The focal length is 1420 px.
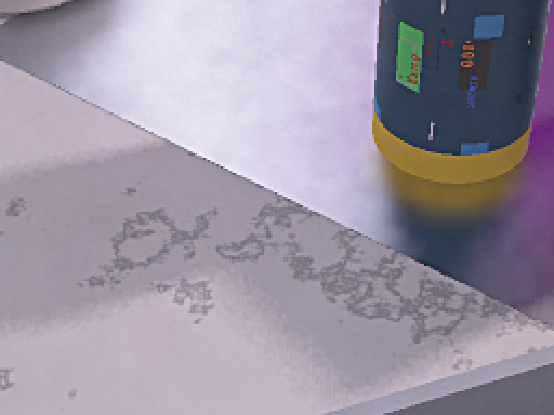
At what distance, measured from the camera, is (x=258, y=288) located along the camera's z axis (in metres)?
0.54

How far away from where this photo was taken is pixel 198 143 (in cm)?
61.0

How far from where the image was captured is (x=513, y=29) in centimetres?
54.4

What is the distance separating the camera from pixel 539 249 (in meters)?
0.56

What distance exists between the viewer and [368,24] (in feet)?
2.23
